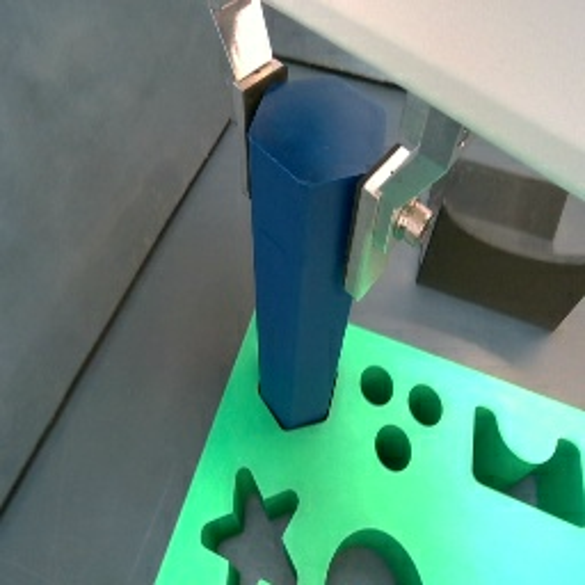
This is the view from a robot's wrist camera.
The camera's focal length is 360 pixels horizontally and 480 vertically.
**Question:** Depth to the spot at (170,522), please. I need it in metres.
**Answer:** 0.249

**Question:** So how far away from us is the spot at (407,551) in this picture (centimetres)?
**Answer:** 19.4

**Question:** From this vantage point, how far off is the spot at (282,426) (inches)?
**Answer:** 8.9

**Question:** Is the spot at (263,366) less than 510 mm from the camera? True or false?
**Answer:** True.

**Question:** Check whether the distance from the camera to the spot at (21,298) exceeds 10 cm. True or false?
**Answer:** True.

